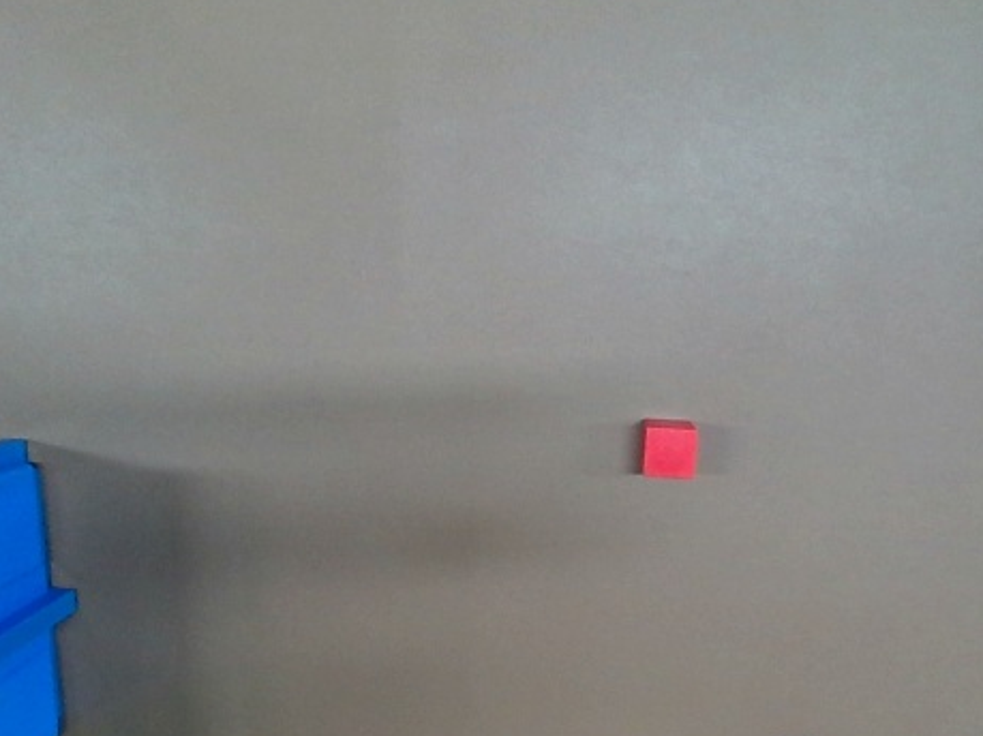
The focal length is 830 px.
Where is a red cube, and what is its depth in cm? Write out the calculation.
Pixel: (669, 439)
Edges: (669, 420), (669, 478)
Apparent size = 478 - 420 = 58 px
Real size ≈ 4.0 cm
Distance = focal length * real size / apparent size = 830 * 4.0 / 58 = 57.2 cm
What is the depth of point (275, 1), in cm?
53.8
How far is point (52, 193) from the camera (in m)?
0.56
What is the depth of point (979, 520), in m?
0.62
